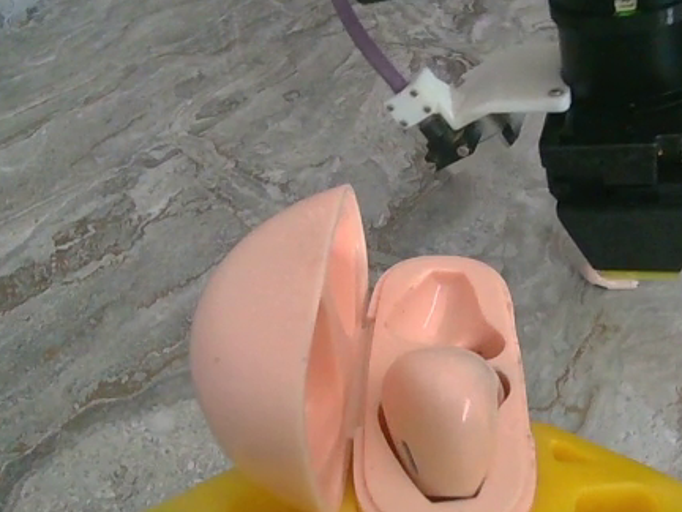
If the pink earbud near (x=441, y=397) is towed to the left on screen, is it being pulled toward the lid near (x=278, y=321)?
yes
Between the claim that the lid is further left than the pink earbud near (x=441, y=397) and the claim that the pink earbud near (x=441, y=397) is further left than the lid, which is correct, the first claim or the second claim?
the first claim
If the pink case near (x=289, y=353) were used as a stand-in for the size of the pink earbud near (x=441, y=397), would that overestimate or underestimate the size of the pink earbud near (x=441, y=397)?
overestimate
